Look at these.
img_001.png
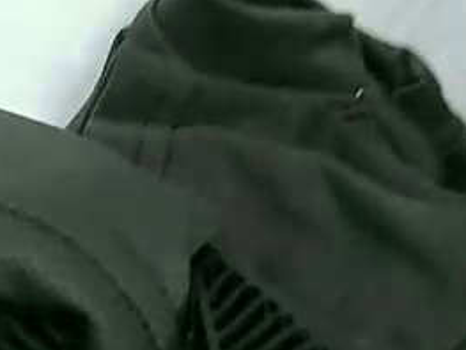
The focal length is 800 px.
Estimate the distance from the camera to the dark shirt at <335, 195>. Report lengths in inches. 6.8 in or so.
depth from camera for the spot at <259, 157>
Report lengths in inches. Approximately 6.8 in.
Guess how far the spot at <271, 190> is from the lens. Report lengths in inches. Roughly 6.8 in from the viewpoint.
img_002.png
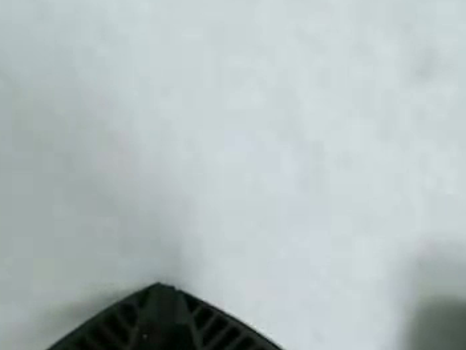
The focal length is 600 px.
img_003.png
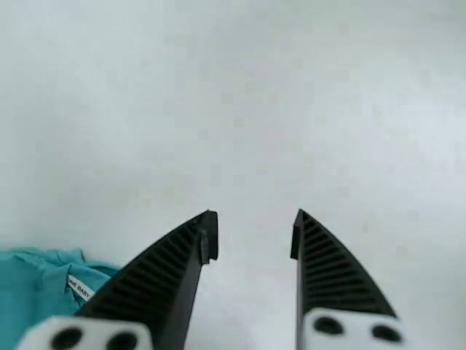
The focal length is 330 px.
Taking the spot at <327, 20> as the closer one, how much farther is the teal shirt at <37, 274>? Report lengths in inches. 2.0 in farther.
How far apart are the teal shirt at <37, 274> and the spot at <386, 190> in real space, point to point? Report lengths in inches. Roughly 10.0 in in a straight line.
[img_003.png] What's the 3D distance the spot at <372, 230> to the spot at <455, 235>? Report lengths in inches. Best guess: 2.0 in.
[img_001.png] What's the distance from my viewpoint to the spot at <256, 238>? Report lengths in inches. About 6.8 in.
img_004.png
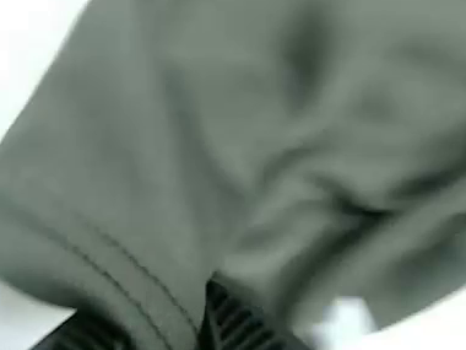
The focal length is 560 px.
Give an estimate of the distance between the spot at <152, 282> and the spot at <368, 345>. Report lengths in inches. Close to 5.3 in.
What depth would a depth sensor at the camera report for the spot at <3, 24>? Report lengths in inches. Estimated at 6.5 in.
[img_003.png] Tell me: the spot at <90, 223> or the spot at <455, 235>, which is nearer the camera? Should be the spot at <455, 235>.
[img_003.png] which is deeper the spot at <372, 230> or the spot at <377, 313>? That would be the spot at <372, 230>.
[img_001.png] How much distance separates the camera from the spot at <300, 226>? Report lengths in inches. About 6.8 in from the camera.
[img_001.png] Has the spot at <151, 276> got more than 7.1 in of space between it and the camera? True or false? false
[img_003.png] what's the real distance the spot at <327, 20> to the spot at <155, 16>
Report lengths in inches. I'd say 4.3 in.
